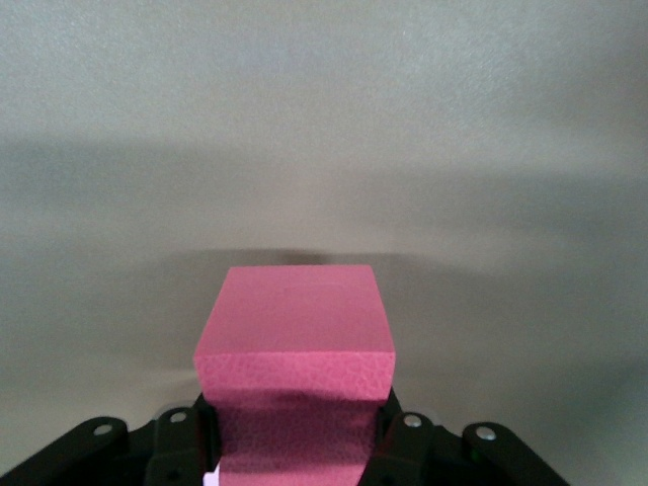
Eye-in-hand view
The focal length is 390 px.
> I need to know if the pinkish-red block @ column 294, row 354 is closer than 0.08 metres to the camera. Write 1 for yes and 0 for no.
0
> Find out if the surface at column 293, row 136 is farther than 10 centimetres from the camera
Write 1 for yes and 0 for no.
1
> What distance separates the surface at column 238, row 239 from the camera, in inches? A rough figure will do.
around 8 inches
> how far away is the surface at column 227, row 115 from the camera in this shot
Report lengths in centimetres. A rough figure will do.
around 19 centimetres
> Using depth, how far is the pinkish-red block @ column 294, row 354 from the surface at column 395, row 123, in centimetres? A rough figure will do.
around 13 centimetres
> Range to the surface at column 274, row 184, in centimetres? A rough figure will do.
around 20 centimetres
